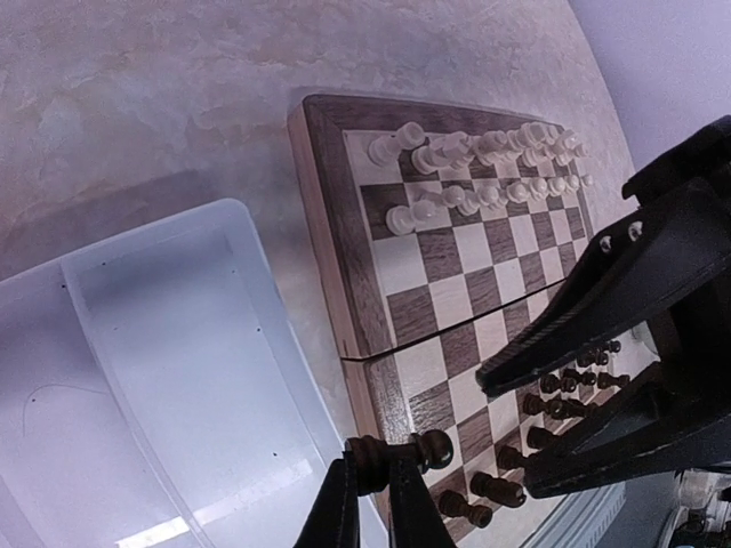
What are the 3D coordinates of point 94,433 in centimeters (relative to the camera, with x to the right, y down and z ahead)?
(-12.5, 7.3, 14.6)

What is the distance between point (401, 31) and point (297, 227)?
0.633 feet

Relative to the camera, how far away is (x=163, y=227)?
0.165 metres

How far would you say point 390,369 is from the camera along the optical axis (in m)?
0.207

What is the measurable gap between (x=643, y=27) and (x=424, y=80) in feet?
1.870

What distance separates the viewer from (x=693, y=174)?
3.61 inches

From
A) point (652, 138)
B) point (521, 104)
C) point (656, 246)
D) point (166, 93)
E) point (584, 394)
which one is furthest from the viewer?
point (652, 138)

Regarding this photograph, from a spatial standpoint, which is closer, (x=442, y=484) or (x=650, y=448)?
(x=650, y=448)

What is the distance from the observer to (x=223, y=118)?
0.199 m

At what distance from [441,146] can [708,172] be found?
0.148 metres

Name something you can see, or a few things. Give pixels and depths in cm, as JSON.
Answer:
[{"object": "white tray", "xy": [171, 377], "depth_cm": 17.1}, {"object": "board", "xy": [326, 206], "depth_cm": 20.1}]

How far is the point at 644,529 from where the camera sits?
47.7 centimetres

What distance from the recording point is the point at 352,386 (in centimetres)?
21.5

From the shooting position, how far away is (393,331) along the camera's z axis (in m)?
0.211

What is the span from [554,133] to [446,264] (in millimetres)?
124

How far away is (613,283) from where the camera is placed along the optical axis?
0.084 metres

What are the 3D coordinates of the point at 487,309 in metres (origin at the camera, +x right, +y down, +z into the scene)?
(0.078, 0.023, 0.254)

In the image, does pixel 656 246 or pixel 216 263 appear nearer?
pixel 656 246
